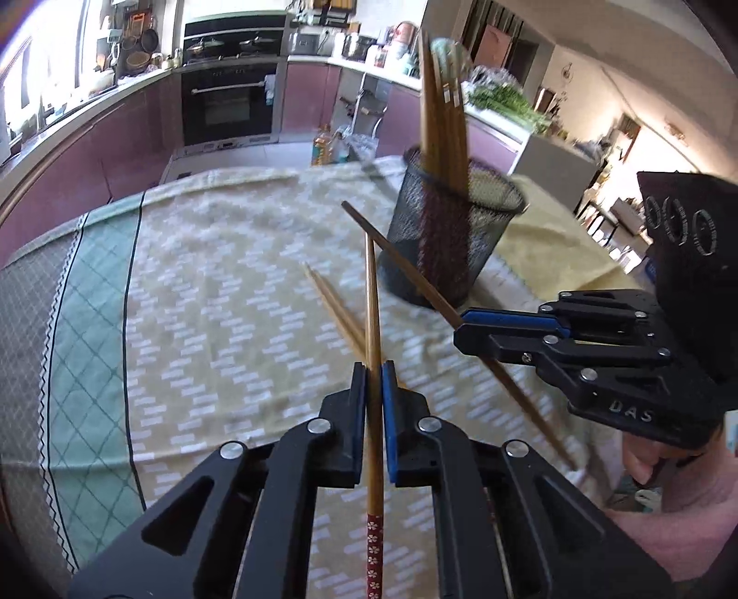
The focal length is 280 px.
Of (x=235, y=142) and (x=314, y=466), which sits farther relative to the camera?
(x=235, y=142)

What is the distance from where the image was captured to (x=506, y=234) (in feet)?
1.05

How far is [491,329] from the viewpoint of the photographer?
0.13 m

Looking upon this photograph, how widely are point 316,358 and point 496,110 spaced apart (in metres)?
0.95

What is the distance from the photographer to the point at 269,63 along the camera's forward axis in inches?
58.61

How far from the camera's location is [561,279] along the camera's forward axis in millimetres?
284

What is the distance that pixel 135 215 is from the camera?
0.21 m

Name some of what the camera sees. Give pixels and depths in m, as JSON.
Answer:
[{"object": "chopstick", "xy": [372, 295], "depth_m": 0.161}, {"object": "patterned cloth", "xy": [222, 295], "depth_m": 0.184}]

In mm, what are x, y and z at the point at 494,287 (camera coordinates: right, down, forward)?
(115, -9, 248)

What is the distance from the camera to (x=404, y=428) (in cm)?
8.2

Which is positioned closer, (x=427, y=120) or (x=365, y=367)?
(x=365, y=367)

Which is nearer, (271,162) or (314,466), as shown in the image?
(314,466)

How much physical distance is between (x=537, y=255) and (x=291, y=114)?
2.37m

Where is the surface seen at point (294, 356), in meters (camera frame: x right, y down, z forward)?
(-0.047, 0.036, 0.168)

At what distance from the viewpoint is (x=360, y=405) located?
0.304ft

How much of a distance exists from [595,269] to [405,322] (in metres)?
0.34

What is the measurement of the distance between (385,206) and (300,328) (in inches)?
6.95

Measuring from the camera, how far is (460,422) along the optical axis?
160mm
